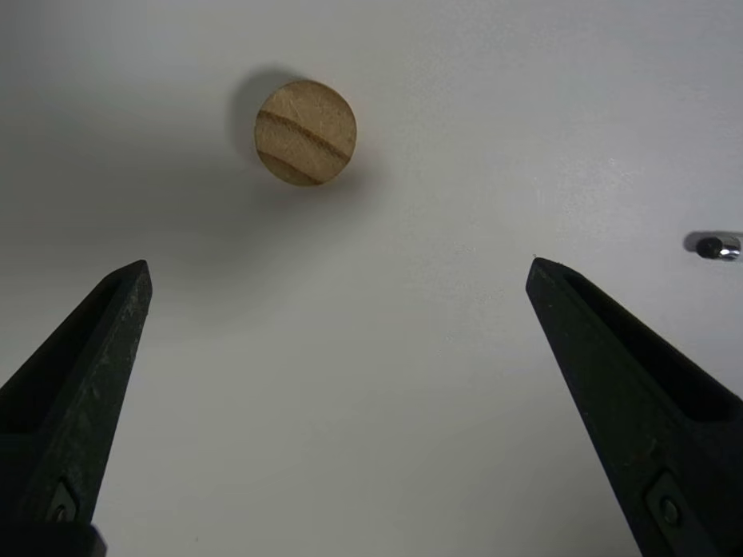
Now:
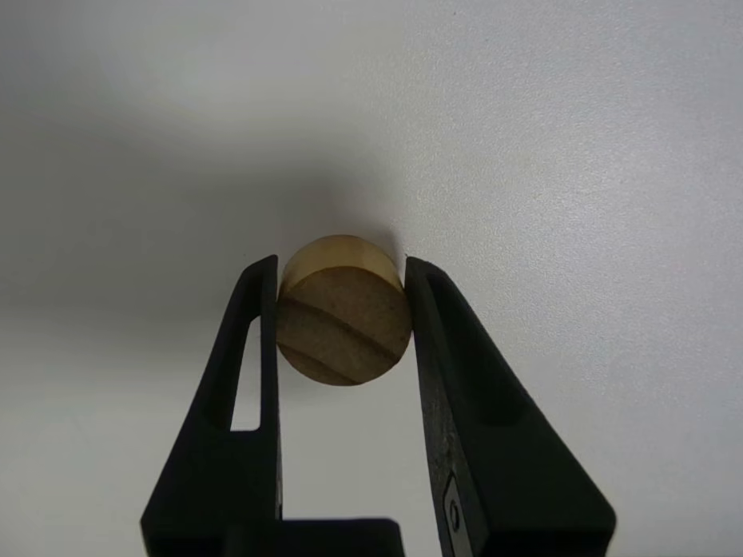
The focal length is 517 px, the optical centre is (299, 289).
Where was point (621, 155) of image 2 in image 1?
[475, 20]
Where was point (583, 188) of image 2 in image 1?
[452, 47]
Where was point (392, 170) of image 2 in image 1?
[312, 42]
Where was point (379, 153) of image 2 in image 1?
[301, 30]
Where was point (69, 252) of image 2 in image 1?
[84, 122]
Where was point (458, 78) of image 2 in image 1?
out of view
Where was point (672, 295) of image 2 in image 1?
[534, 132]
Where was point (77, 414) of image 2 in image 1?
[89, 264]
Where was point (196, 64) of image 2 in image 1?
out of view
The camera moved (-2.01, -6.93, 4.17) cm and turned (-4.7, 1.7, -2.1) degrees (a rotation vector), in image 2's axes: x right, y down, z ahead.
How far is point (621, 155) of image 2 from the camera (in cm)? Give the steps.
In image 1: (475, 20)
Lens distortion: small
Without the rotation = (475, 20) rotated by (4.7, -1.7, 2.1) degrees = (477, -27)
Parallax in y = -27 - 155 = -182 px
Pixels from centre = -27 - 289 = -316 px
Depth = (focal length * move down - pixels from centre * move ahead) / parallax = (517 * (-6.93) - (-316) * 4.17) / (-182) = (-3582.81 - (-1317.72)) / (-182) = -2265.09 / (-182) = 12.4 cm
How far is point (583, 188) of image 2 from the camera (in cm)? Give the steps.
In image 1: (452, 47)
Lens distortion: small
Without the rotation = (452, 47) rotated by (4.7, -1.7, 2.1) degrees = (451, 1)
Parallax in y = 1 - 188 = -187 px
Pixels from centre = 1 - 289 = -288 px
Depth = (focal length * move down - pixels from centre * move ahead) / parallax = (517 * (-6.93) - (-288) * 4.17) / (-187) = (-3582.81 - (-1200.96)) / (-187) = -2381.85 / (-187) = 12.7 cm
